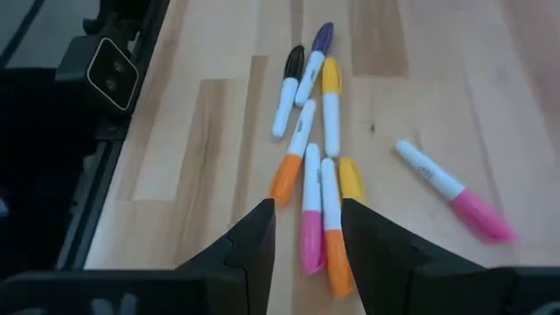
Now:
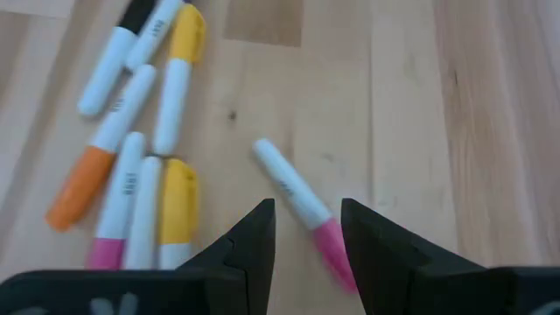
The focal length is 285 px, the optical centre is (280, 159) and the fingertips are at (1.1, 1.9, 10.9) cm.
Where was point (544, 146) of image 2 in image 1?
out of view
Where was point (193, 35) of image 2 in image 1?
[336, 76]
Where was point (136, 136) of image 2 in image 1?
[313, 146]
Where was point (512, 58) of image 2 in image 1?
out of view
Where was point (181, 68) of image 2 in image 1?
[334, 98]
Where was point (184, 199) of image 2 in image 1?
[356, 183]
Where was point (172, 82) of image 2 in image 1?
[330, 108]
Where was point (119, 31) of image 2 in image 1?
[289, 80]
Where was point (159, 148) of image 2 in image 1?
[330, 152]
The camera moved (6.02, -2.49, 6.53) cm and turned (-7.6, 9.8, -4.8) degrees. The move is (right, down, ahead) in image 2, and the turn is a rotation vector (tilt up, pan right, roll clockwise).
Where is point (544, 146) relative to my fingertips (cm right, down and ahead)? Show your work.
In image 1: out of view, so can't triangulate
Depth ≈ 16.5 cm
Right of the camera ≈ 15.5 cm
Down from the camera ≈ -0.7 cm
From the fingertips = (right, down, depth) − fingertips = (15.5, -0.7, 16.5) − (1.1, 1.9, 10.9) = (14.4, -2.6, 5.6) cm
Between the fingers? no
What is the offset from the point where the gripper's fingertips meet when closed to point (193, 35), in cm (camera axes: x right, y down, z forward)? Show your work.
In image 1: (336, 76)
Lens distortion: small
Without the rotation = (336, 76) rotated by (7.6, -9.8, 4.8) degrees = (296, 39)
Disparity in x = 296 − 193 = 103 px
Pixels from centre = 296 − 280 = 16 px
Depth = (focal length × move right − pixels from centre × move ahead) ÷ disparity = (285 × 6.02 − 16 × 6.53) ÷ 103 = (1715.7 − 104.48) ÷ 103 = 1611.22 ÷ 103 = 15.6 cm
Right of the camera = (x − centre x) × depth ÷ focal length = (193 − 280) × 15.6 ÷ 285 = -4.8 cm
Down from the camera = (y − centre y) × depth ÷ focal length = (35 − 159) × 15.6 ÷ 285 = -6.8 cm
From the fingertips = (right, down, depth) − fingertips = (-4.8, -6.8, 15.6) − (1.1, 1.9, 10.9) = (-5.9, -8.7, 4.7) cm
Between the fingers? no
